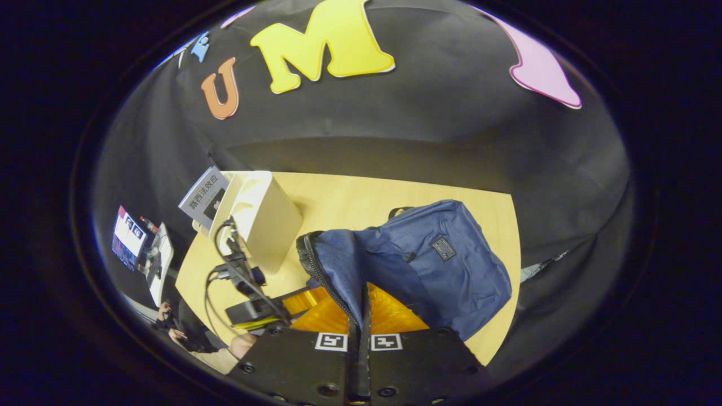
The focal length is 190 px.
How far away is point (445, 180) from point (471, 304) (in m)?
0.33

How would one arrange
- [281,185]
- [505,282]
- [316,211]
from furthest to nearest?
[281,185] > [316,211] > [505,282]

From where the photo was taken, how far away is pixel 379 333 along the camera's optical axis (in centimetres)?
7.2

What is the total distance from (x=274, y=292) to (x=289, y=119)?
21.10 inches

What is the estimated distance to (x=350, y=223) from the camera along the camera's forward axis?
1.475 feet

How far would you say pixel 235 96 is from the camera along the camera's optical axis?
0.37 m

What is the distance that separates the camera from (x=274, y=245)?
393mm

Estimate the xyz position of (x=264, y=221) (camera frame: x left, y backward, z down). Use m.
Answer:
(0.214, -0.353, 0.034)

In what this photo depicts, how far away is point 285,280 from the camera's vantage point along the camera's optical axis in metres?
0.40

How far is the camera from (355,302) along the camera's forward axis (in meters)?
0.10

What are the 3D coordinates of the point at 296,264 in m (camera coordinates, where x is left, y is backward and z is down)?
(0.168, -0.417, 0.163)

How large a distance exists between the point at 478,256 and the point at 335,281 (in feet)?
0.89

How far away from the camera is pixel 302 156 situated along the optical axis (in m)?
0.53

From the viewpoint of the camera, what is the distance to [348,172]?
53.4 cm

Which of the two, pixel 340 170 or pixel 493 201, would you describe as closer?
pixel 493 201

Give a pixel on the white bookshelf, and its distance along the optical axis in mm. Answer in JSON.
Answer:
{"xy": [262, 217], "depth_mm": 346}

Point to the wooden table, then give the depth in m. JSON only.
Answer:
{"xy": [338, 197], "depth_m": 0.510}

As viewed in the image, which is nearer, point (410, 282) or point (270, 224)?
point (410, 282)

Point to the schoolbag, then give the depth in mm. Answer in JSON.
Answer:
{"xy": [428, 265], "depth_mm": 289}

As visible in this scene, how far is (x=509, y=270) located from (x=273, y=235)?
545 mm
